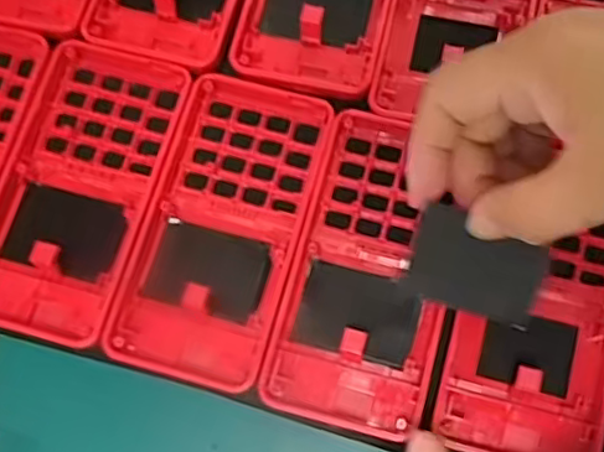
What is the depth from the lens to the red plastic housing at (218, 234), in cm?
30.0
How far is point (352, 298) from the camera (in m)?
0.29
